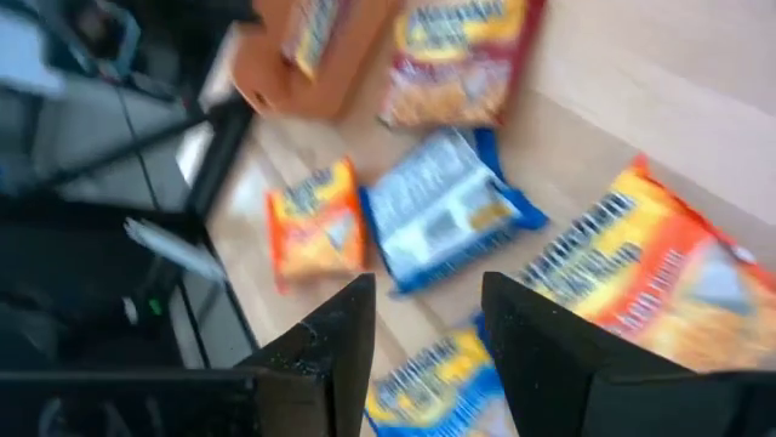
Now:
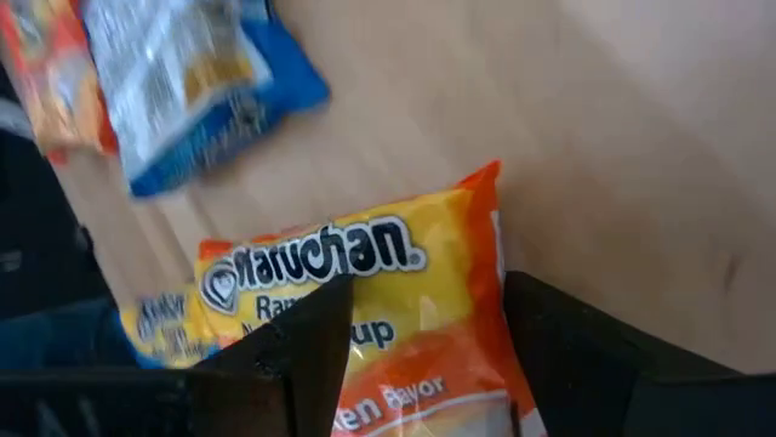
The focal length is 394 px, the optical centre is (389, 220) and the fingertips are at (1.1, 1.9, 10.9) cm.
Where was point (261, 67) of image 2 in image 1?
[514, 208]
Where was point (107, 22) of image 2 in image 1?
[392, 195]
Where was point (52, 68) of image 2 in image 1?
[324, 224]
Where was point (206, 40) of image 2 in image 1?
[489, 198]
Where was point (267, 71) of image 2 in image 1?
[517, 210]
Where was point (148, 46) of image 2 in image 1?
[437, 204]
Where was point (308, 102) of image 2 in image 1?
[540, 224]
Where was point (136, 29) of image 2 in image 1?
[425, 197]
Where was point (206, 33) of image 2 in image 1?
[490, 195]
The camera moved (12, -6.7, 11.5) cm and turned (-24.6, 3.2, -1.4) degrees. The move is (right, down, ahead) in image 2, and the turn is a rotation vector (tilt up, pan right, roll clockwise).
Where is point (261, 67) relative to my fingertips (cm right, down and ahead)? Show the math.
Match in image 1: (514, 208)
Lens distortion: small
Without the rotation = (514, 208) rotated by (24.6, -3.2, 1.4) degrees = (505, 30)
Parallax in x = 505 - 261 = 244 px
Pixels from centre = 505 - 389 = 116 px
Depth = (focal length * move right - pixels from centre * move ahead) / parallax = (394 * 12 - 116 * 11.5) / 244 = (4728 - 1334) / 244 = 3394 / 244 = 13.9 cm
Right of the camera = (x - centre x) * depth / focal length = (261 - 389) * 13.9 / 394 = -4.5 cm
Down from the camera = (y - centre y) * depth / focal length = (67 - 220) * 13.9 / 394 = -5.4 cm
Offset = (right, down, depth) - fingertips = (-4.5, -5.4, 13.9) - (1.1, 1.9, 10.9) = (-5.6, -7.3, 3.0) cm
Between the fingers? no
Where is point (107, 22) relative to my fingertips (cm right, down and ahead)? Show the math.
Match in image 1: (392, 195)
Lens distortion: small
Without the rotation = (392, 195) rotated by (24.6, -3.2, 1.4) degrees = (372, 8)
Parallax in x = 372 - 107 = 265 px
Pixels from centre = 372 - 389 = -17 px
Depth = (focal length * move right - pixels from centre * move ahead) / parallax = (394 * 12 - (-17) * 11.5) / 265 = (4728 - (-195.5)) / 265 = 4923.5 / 265 = 18.6 cm
Right of the camera ~ -13.5 cm
Down from the camera ~ -9.5 cm
Offset = (right, down, depth) - fingertips = (-13.5, -9.5, 18.6) - (1.1, 1.9, 10.9) = (-14.6, -11.4, 7.7) cm
Between the fingers? no
